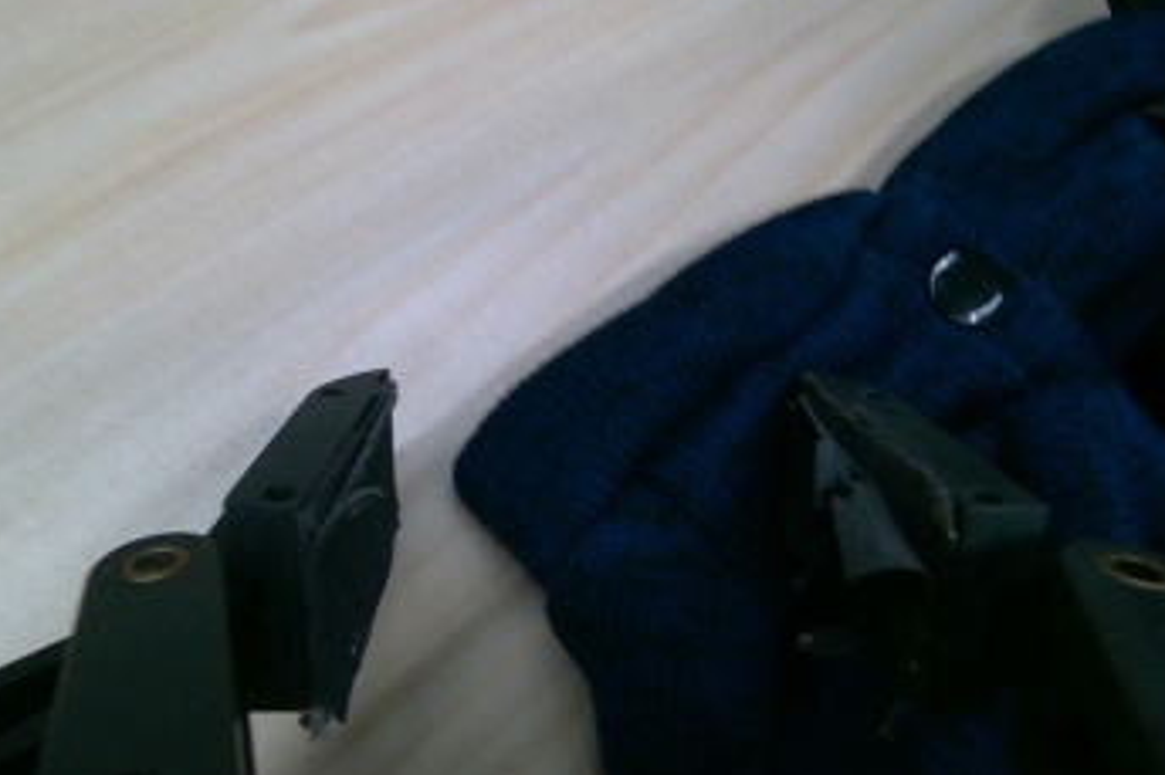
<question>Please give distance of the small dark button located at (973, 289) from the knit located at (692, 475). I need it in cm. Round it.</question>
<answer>Looks like 5 centimetres.</answer>
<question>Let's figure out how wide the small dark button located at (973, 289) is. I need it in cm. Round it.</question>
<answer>Approximately 1 centimetre.</answer>
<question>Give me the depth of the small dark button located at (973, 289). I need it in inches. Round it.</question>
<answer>4 inches from the camera.</answer>
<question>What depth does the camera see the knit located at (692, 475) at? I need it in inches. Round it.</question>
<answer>Its depth is about 4 inches.</answer>
